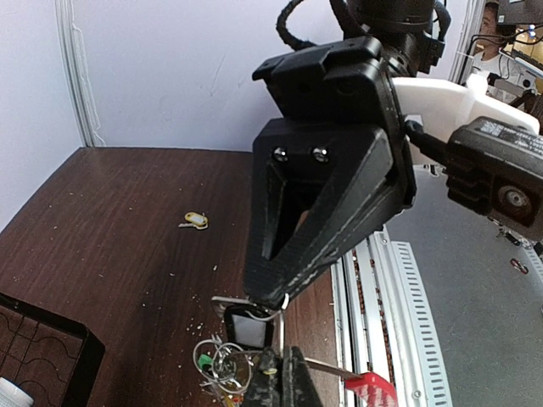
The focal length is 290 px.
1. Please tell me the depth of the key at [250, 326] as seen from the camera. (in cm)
approx. 10.8 cm
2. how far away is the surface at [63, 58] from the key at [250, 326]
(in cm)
approx. 86.2 cm
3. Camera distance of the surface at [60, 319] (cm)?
approx. 26.5 cm
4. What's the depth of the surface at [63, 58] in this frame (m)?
approx. 0.544 m
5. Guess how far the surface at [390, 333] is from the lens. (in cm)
approx. 35.8 cm
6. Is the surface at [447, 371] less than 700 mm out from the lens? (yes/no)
yes
